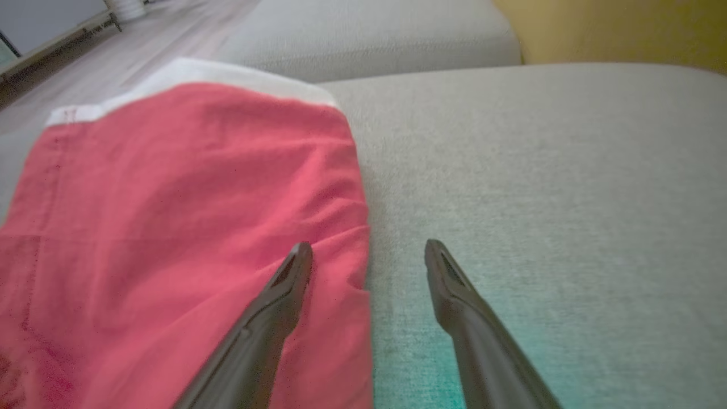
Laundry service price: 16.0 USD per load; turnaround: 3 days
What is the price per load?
16.0 USD per load
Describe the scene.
A red cloth with a white edge lies on a light grey padded surface, with two dark gripper fingers reaching in from the bottom. Behind it are another grey cushioned section, a mustard-yellow area and a pale wood-look floor. A teal tint colours the lower part of the grey surface.
For this image, determine the depth of the spot at pixel <146, 353>.
approx. 3.5 inches
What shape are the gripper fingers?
They are long and narrow, with blunt tips.
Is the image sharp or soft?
Soft
